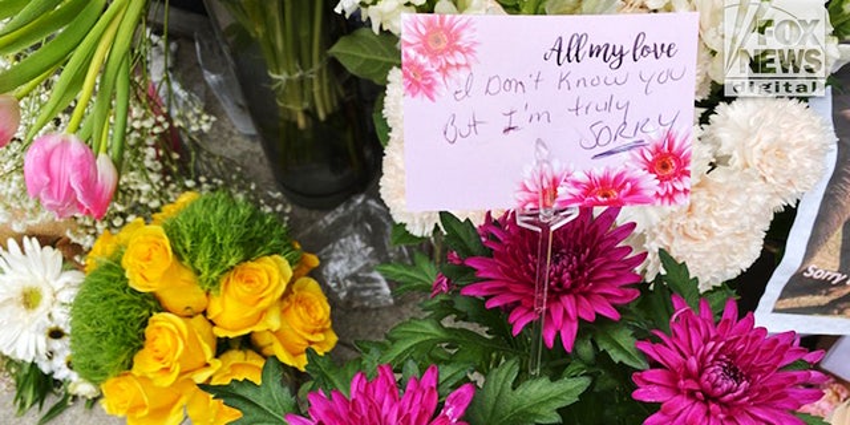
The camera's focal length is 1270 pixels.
Prompt: Checking: how far is the clear plastic flower pick from my camera right now? Answer in cm. Roughly is fine.
Response: about 39 centimeters

Prompt: Checking: how far is the magenta chrysanthemum at (x=569, y=276) from my camera right now? Answer in cm. Roughly is fine.
Response: about 40 centimeters

Prompt: Checking: how far is the spot at (x=71, y=233) from my camera right now? Answer in cm. Roughly is fine.
Response: about 64 centimeters

Prompt: Checking: how far is the green foliage at (x=226, y=237) from my camera right now? Answer in cm. Roughly is fine.
Response: about 57 centimeters

Prompt: Checking: how far is the pink note card from my camera right now? Answer in cm. Roughly is fine.
Response: about 39 centimeters

Prompt: Checking: how far is the green leaf at (x=434, y=341) from my camera right now? Answer in cm. Roughly is fine.
Response: about 43 centimeters

Prompt: How much distance separates the camera from the spot at (x=612, y=81)? Answer in cm. Roughly is fine.
Response: about 39 centimeters

